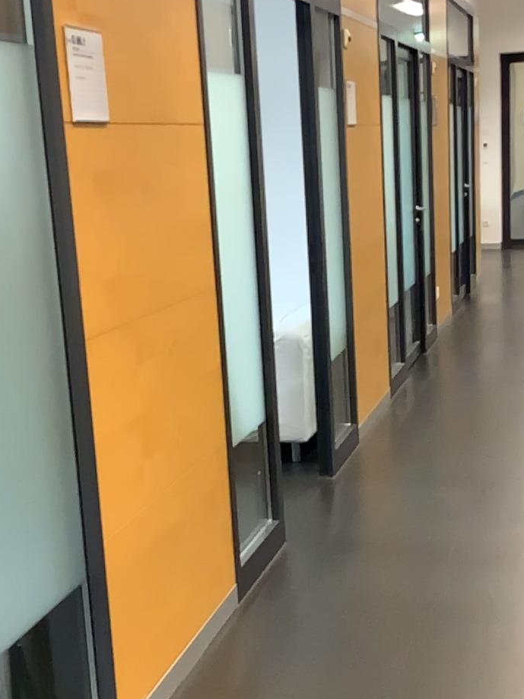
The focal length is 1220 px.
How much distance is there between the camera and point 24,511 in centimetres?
267

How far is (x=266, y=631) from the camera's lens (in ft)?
12.5

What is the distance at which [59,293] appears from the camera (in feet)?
9.26

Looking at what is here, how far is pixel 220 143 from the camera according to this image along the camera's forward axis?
166 inches

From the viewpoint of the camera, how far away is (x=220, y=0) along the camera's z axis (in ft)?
13.4

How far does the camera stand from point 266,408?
15.0 feet

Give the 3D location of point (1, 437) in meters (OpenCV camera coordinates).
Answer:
(-0.54, 0.18, 2.56)

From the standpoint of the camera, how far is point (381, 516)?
4.81 meters

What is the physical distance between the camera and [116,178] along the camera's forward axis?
3.12 meters

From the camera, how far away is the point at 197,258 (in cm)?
377
